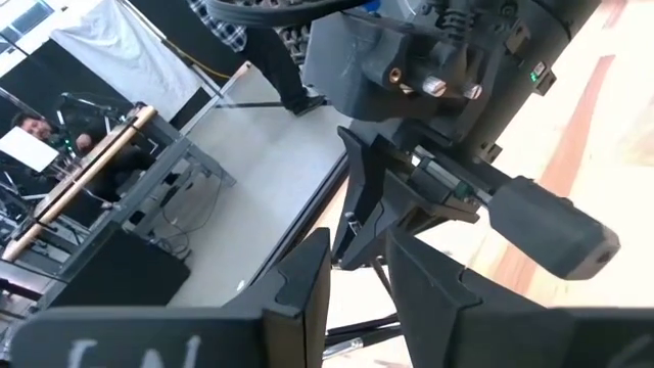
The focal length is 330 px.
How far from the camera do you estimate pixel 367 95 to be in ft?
0.40

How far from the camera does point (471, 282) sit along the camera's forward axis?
67 millimetres

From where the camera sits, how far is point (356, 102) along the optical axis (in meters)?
0.12

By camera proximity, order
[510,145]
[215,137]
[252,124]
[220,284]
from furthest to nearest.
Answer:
[215,137], [252,124], [220,284], [510,145]

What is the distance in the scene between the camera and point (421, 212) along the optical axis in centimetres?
16.7

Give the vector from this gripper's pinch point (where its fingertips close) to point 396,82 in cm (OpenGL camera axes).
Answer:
(1.3, 5.5, -0.2)

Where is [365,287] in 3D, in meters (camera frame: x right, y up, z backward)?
(0.038, -0.108, -0.357)

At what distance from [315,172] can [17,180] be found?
2.08m

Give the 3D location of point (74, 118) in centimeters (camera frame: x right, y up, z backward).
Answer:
(-208.7, 56.5, -267.2)

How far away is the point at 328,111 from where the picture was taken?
8.725 ft

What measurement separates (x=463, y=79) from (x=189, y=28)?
4.99 m

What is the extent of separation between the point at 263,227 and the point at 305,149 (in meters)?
0.68

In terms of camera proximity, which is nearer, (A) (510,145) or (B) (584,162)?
(B) (584,162)

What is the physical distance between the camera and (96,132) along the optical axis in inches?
102.66

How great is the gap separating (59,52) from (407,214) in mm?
4599

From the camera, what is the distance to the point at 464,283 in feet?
0.22

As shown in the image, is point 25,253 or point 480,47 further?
point 25,253

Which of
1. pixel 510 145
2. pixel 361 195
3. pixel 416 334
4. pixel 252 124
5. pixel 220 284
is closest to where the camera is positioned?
pixel 416 334

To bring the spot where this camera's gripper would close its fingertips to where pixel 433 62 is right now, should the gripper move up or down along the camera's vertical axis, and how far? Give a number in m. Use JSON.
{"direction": "up", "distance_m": 0.061}

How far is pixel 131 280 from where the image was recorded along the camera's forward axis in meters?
2.05

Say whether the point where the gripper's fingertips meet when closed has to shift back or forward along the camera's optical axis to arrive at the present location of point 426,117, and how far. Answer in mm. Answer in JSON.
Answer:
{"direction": "forward", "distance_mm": 35}

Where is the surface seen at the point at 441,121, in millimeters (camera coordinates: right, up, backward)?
(50, 30, -149)

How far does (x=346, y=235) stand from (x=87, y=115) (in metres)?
3.25

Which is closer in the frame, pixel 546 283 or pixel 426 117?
pixel 426 117

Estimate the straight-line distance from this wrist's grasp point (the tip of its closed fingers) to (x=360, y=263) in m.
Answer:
0.09

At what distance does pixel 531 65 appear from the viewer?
144 mm

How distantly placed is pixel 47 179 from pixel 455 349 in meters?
3.02
